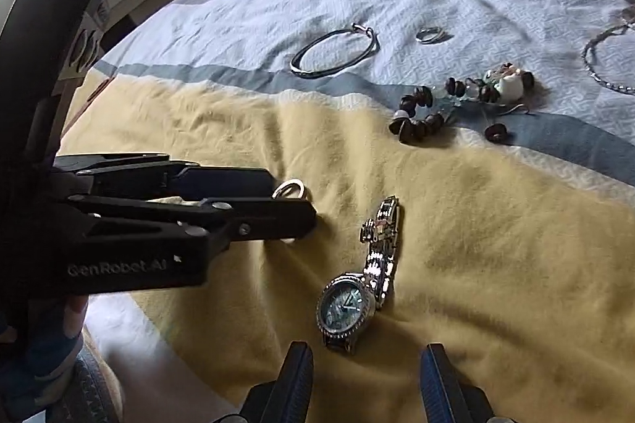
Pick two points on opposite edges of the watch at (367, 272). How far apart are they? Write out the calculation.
True size ≈ 5.7 cm
Edges: (324, 344), (399, 220)
Size in pixels = √((399 − 324)² + (344 − 220)²) = 145 px
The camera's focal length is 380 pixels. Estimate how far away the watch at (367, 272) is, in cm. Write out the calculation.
Distance = focal length × true size ÷ size in pixels = 380 × 5.7 ÷ 145 = 14.9 cm
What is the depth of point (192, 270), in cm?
11.3
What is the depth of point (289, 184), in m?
0.189
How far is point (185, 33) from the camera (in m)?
0.436
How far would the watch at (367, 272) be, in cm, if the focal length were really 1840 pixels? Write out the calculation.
Distance = focal length × true size ÷ size in pixels = 1840 × 5.7 ÷ 145 = 72.3 cm
